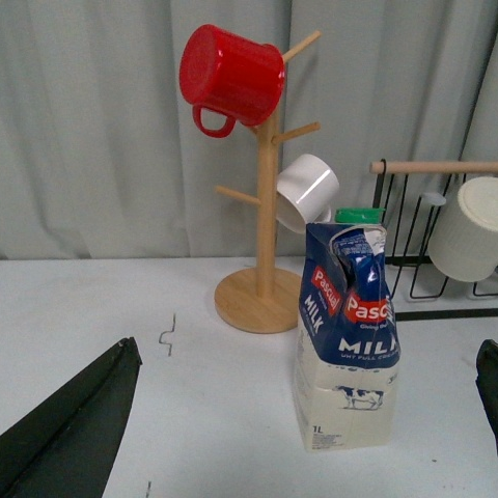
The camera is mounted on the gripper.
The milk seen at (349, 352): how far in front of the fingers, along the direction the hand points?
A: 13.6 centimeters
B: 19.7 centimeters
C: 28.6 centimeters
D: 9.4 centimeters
A
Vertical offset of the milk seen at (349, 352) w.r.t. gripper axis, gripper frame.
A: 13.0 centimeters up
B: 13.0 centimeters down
B
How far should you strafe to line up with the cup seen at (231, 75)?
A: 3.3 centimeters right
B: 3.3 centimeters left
B
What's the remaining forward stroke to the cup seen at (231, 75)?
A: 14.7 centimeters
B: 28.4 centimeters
B
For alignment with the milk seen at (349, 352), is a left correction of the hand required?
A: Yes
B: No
B
